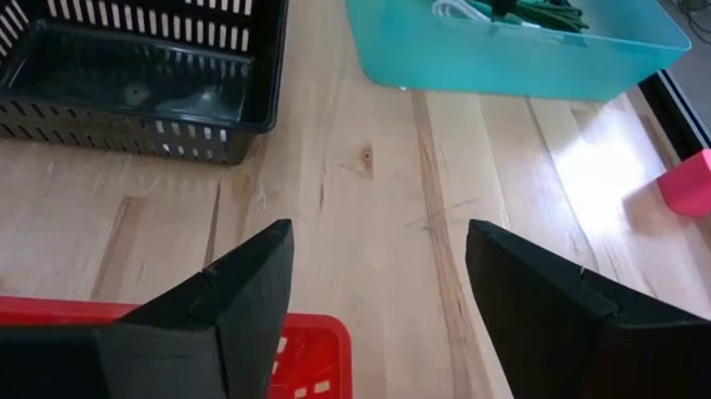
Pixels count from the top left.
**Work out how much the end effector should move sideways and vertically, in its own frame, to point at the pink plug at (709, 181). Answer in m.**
The in-plane displacement from the gripper axis to the pink plug at (709, 181) amounts to 0.238 metres to the right and 0.049 metres down.

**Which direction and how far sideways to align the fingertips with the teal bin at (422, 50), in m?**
Maybe 0.038 metres to the right.

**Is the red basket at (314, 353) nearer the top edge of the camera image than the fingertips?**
No.

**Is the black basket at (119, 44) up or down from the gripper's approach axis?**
Move up.

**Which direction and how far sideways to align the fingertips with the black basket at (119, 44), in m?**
Maybe 0.151 metres to the left.

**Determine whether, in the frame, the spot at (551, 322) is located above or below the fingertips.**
The spot at (551, 322) appears below the fingertips in the frame.

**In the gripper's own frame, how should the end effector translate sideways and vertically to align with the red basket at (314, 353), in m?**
It's 0.023 metres to the left and 0.057 metres down in the gripper's frame.

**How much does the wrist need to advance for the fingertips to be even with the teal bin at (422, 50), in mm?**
184 millimetres.

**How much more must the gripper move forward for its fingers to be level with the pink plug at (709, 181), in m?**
0.163 metres along the approach axis.

